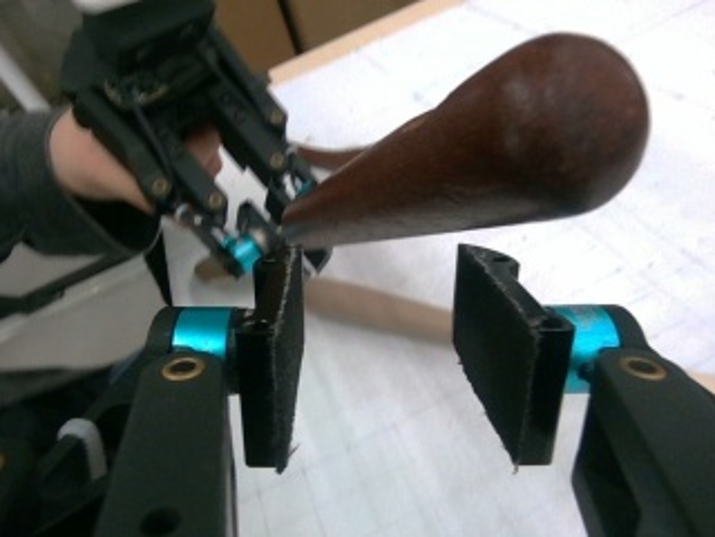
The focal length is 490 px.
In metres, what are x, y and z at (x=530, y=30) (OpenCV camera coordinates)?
(0.161, -0.222, 0.459)

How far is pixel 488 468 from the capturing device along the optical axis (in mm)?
210

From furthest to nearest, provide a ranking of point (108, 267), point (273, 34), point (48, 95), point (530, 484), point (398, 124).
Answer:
point (48, 95), point (273, 34), point (108, 267), point (398, 124), point (530, 484)

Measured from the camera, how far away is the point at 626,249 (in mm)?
268

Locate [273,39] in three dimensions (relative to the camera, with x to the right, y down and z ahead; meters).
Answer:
(-0.317, -0.866, 1.811)

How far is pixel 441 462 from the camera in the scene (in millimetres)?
217

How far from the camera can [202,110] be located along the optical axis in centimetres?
21.8

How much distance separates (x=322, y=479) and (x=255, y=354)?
0.176m

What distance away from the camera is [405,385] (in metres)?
0.246

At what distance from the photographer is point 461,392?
23.7 cm

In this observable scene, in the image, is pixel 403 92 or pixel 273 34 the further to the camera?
pixel 273 34

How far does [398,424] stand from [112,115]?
18.7cm

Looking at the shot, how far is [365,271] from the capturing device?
306 mm

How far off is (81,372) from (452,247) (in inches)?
12.61

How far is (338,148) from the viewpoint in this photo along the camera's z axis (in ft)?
1.336

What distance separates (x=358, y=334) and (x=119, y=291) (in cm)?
134.1

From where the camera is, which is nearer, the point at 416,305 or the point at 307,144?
the point at 416,305
